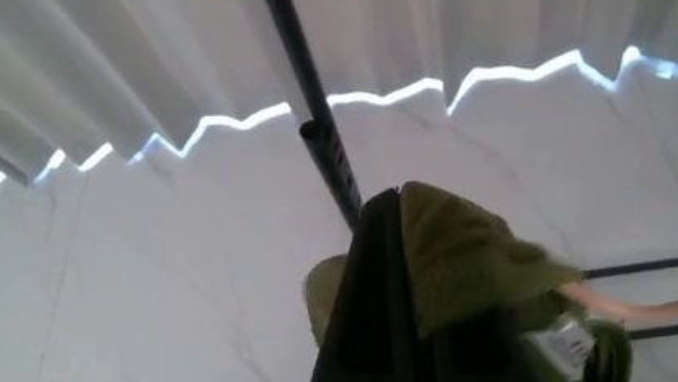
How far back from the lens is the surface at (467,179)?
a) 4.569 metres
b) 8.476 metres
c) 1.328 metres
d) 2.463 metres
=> c
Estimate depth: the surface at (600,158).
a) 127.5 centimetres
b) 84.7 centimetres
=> a
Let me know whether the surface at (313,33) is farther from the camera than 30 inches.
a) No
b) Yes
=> b
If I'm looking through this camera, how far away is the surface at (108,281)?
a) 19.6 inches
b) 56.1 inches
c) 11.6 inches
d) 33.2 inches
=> b
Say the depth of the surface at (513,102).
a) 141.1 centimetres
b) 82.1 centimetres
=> a
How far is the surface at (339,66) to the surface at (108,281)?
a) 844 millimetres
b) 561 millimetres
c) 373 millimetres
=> a
